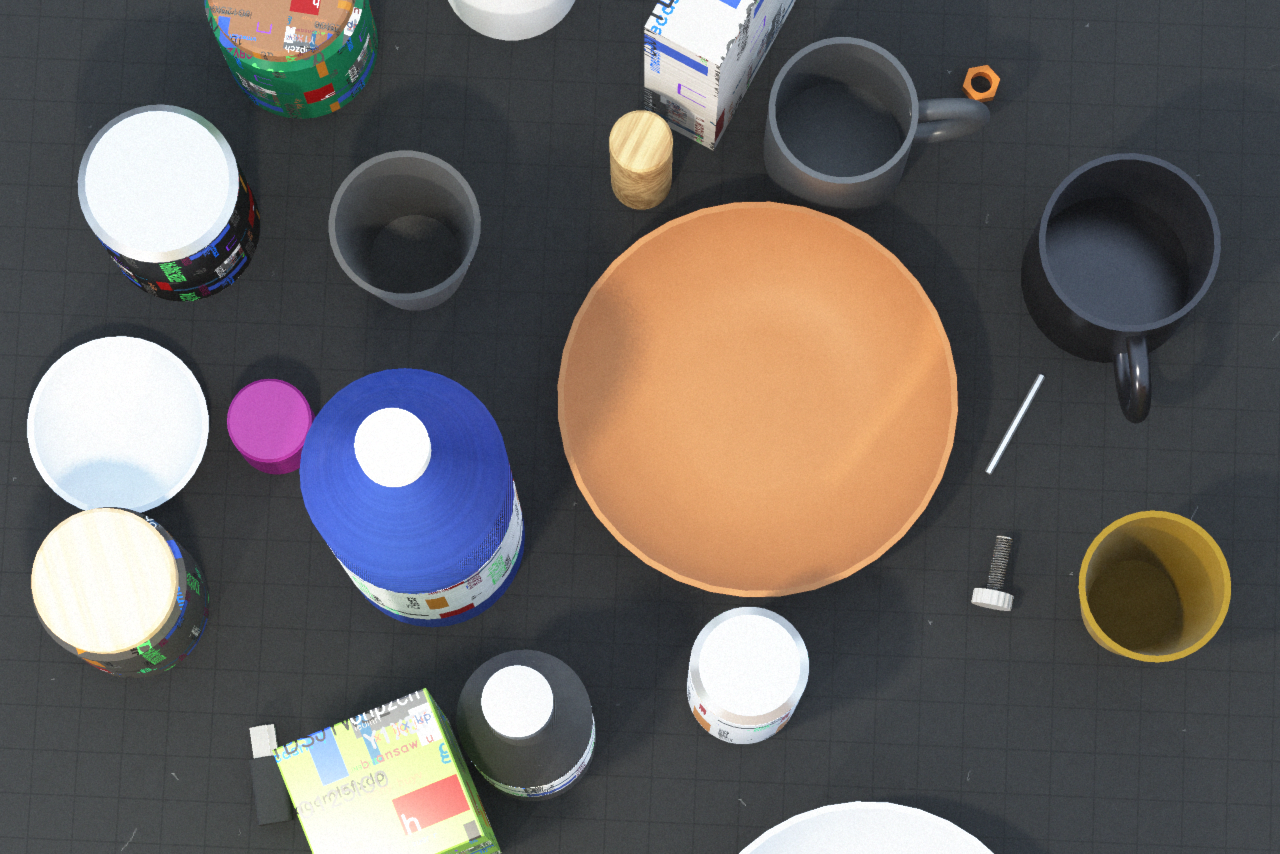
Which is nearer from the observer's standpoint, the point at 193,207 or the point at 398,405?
the point at 398,405

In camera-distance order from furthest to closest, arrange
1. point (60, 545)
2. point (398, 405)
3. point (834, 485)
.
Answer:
point (834, 485) > point (60, 545) > point (398, 405)

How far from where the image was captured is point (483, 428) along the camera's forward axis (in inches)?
65.03

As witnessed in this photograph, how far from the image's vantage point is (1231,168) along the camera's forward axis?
1.92m

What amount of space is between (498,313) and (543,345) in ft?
0.09

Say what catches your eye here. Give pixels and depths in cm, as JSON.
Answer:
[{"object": "mug", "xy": [852, 126], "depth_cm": 191.6}, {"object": "cylinder", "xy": [641, 159], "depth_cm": 182.6}]

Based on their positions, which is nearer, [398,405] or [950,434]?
[398,405]

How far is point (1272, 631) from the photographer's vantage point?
188.3 centimetres

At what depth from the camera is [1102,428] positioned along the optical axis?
6.227ft

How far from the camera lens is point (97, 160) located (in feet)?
5.92

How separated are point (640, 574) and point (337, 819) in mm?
267

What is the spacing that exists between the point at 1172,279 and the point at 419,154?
1.220 ft

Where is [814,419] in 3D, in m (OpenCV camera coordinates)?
(0.084, -0.004, 1.895)

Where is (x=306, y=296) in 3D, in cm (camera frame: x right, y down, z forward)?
(-16.2, -6.3, 190.8)

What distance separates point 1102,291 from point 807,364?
147 mm

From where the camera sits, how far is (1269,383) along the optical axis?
74.84 inches

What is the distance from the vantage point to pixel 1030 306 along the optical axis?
74.61 inches

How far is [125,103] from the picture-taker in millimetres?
1922
